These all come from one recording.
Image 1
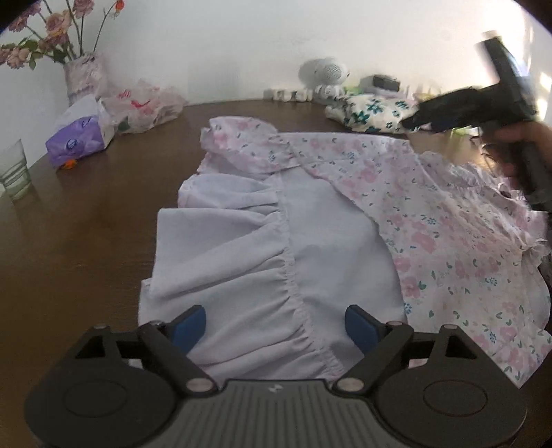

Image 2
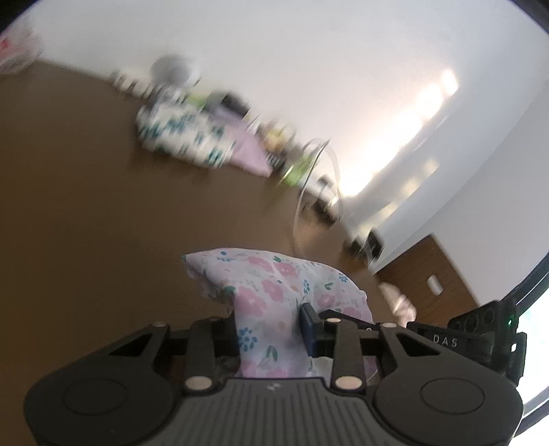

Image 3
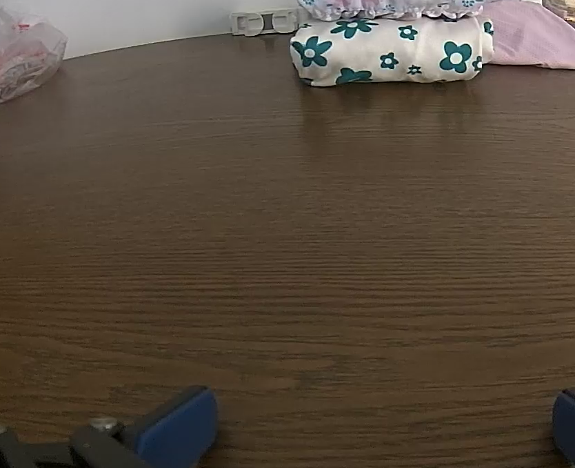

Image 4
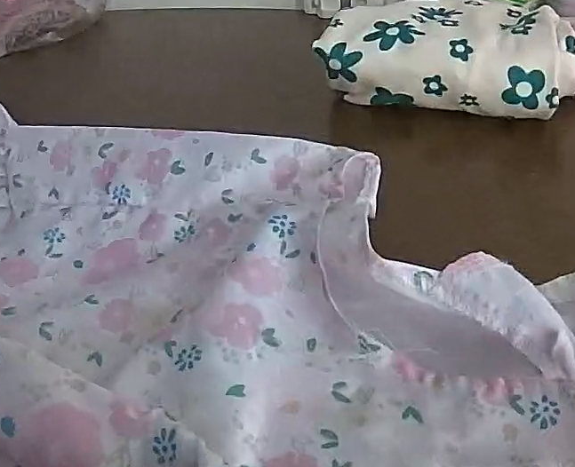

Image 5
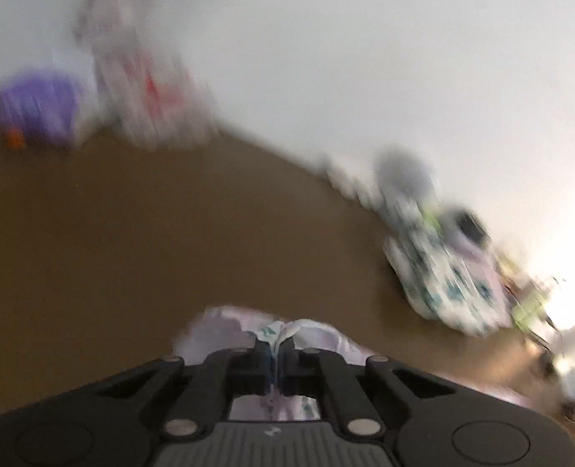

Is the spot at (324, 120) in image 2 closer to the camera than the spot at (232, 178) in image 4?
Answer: No
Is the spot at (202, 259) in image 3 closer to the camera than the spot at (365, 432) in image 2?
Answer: No
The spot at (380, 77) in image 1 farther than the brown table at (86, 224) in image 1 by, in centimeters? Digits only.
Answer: 30.4
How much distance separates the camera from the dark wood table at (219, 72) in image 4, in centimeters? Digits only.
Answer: 51.7
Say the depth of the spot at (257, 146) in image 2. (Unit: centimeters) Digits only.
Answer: 57.2
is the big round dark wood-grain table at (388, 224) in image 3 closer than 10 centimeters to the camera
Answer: No
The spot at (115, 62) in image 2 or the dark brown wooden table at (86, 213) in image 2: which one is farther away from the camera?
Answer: spot at (115, 62) in image 2
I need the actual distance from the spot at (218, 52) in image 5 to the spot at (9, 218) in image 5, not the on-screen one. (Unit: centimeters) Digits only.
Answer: 47.3
